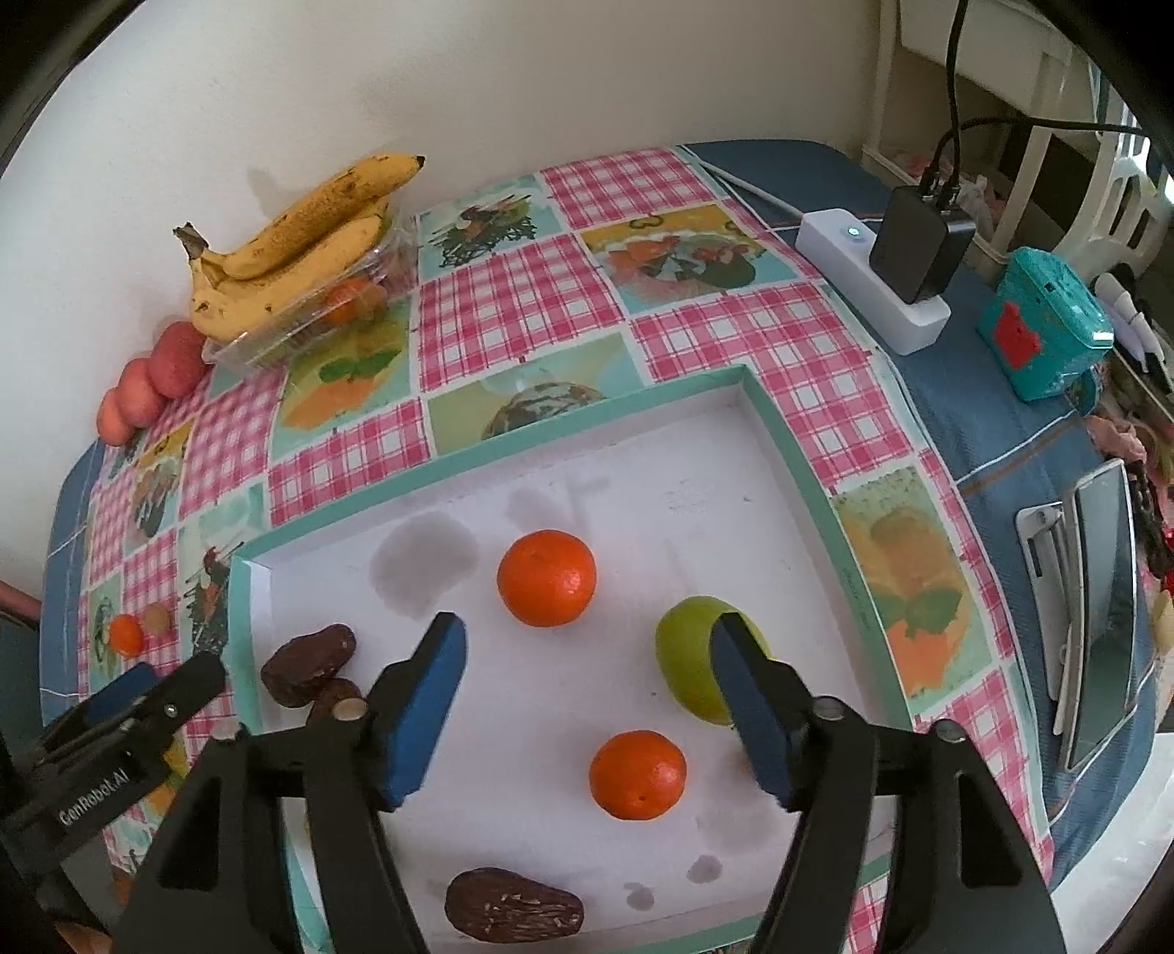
Input: Before I pick it up, is the large orange at x=547, y=577 wider than 9 cm?
(A) Yes (B) No
Output: B
Input: From this vantage point, how far off is the small orange at x=637, y=775?
(A) 13 cm (B) 9 cm
Output: A
Input: Which of the two, the power strip at x=866, y=278 or the large orange at x=547, y=577, is further from the camera?
(A) the power strip (B) the large orange
Output: A
Input: In terms of depth, which comes first from the camera: the white tray at x=800, y=469 or the green fruit at x=690, y=660?
(A) the white tray (B) the green fruit
Output: B
